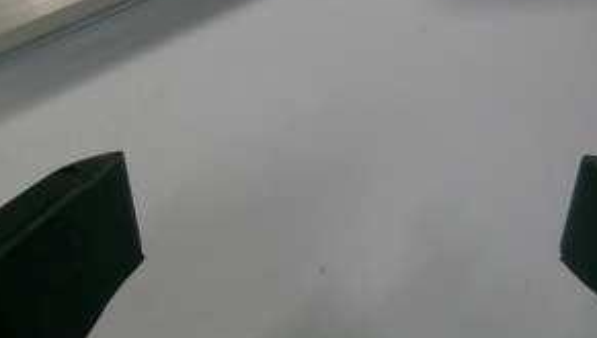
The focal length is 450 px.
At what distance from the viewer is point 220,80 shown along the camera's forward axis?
0.219 metres

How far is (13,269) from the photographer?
6.3 cm

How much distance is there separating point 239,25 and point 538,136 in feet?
0.533

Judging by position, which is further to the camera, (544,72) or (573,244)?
(544,72)

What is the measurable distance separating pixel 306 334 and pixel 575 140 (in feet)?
0.452

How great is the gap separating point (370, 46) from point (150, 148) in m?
0.120

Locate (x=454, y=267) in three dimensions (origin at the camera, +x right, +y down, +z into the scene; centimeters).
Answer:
(5.3, 3.4, 14.8)

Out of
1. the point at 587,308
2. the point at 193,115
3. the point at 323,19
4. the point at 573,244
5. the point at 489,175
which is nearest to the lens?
the point at 573,244

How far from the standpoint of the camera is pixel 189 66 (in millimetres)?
228

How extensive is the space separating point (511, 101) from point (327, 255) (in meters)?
0.115

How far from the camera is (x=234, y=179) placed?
0.179 meters

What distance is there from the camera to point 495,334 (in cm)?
13.3

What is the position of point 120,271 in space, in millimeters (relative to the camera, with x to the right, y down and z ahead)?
(-35, 20, 88)

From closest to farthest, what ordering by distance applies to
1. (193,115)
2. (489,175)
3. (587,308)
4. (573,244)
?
1. (573,244)
2. (587,308)
3. (489,175)
4. (193,115)

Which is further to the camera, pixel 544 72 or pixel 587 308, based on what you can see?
pixel 544 72

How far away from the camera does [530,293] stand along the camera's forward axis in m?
0.140

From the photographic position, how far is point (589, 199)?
86 millimetres

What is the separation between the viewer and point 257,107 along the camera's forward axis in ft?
0.672

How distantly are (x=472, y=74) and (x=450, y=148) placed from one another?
0.052 meters

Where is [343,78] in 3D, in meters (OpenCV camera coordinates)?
(0.022, -0.043, 0.215)

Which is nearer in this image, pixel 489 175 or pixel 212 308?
pixel 212 308

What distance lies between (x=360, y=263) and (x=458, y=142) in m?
0.071

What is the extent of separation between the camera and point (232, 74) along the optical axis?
221 millimetres
